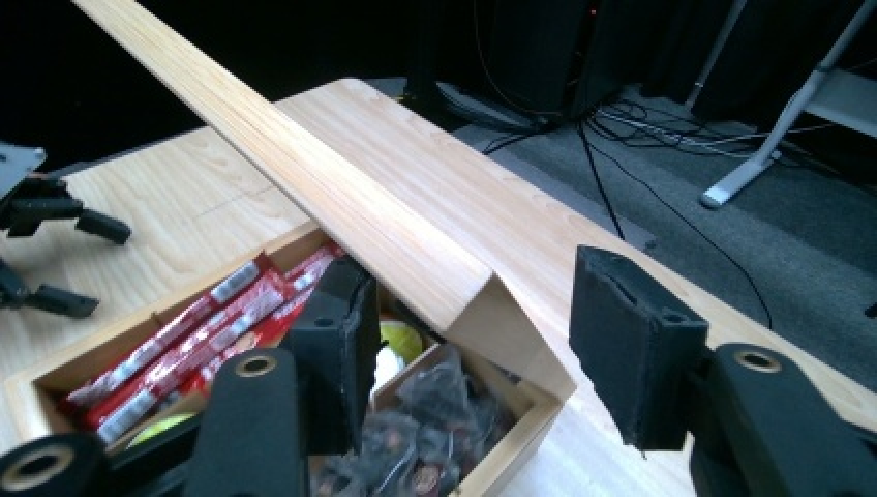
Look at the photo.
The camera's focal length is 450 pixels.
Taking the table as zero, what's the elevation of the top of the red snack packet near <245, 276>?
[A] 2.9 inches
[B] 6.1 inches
[A]
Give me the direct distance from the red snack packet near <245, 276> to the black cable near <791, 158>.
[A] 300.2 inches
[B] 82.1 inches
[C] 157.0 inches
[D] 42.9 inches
[B]
